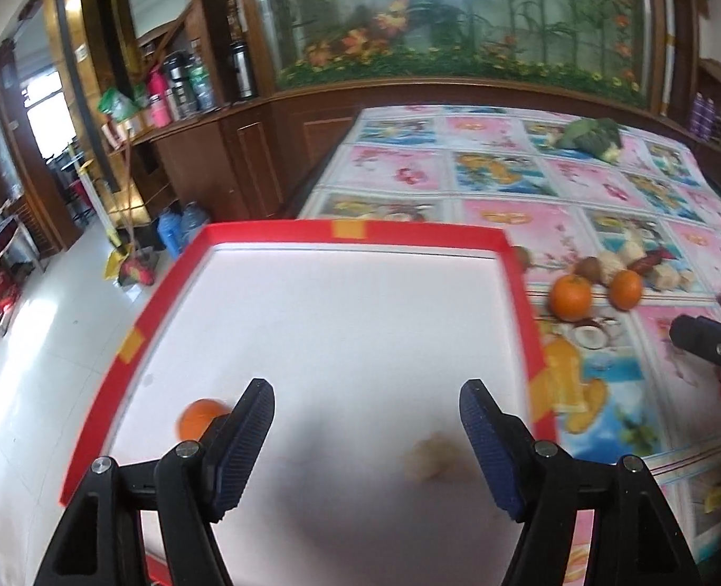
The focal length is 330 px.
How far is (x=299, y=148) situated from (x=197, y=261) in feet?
4.216

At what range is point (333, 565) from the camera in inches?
4.35

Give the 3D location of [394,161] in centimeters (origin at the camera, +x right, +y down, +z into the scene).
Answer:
(4.4, -17.7, 41.2)

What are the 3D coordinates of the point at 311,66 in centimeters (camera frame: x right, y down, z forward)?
(-21.4, -97.3, 114.1)

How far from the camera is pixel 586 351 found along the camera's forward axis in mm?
181

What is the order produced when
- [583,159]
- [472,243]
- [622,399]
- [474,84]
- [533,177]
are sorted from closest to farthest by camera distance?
[622,399] → [472,243] → [533,177] → [583,159] → [474,84]

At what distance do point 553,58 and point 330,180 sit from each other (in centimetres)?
132.4

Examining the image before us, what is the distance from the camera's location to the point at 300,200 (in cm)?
34.8

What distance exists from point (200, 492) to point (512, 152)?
521 mm

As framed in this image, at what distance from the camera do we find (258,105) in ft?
3.942

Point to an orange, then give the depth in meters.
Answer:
(200, 418), 0.139 meters

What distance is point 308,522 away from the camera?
126mm

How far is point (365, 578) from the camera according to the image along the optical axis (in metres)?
0.106

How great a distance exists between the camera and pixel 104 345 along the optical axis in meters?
1.300

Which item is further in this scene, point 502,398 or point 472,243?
point 472,243

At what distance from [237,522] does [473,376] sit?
154 mm

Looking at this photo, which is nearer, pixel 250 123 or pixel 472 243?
pixel 472 243

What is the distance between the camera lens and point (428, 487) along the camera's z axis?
136mm

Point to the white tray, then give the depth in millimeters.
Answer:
[521, 310], 190 millimeters
